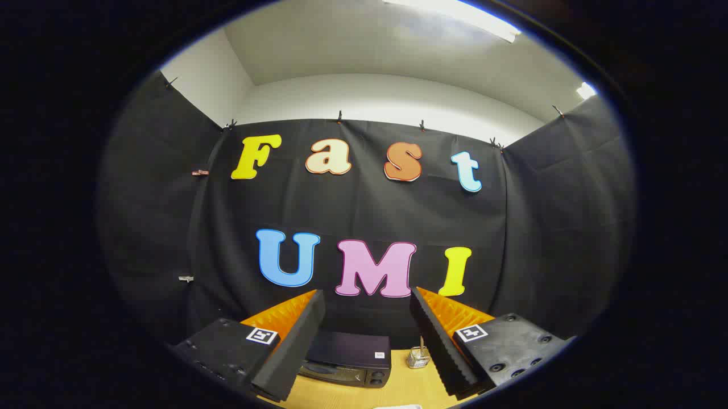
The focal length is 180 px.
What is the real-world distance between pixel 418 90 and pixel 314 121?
96.8cm

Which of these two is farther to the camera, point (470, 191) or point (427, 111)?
point (427, 111)

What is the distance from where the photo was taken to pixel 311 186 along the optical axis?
83.0 centimetres

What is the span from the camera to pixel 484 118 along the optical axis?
1159 millimetres

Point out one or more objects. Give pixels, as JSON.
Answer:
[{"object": "dark toaster oven", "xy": [348, 359]}, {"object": "small wire basket", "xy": [418, 358]}, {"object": "wooden table", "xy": [392, 392]}]

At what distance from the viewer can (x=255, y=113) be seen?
3.498 ft

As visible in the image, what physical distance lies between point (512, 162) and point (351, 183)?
1095 mm

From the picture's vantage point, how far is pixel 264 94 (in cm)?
115.9

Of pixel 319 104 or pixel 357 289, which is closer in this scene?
pixel 357 289

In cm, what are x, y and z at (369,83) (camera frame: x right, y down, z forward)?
(0.6, -118.5, 118.9)

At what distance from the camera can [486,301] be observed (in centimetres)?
70.6

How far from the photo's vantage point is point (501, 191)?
0.881 metres

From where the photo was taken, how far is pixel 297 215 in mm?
790

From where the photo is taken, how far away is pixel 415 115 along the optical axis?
3.518 feet

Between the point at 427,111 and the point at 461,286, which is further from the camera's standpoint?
the point at 427,111

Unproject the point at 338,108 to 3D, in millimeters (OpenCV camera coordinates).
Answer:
(-208, -773, 1060)

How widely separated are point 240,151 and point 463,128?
1.485m

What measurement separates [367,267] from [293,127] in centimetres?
95.0
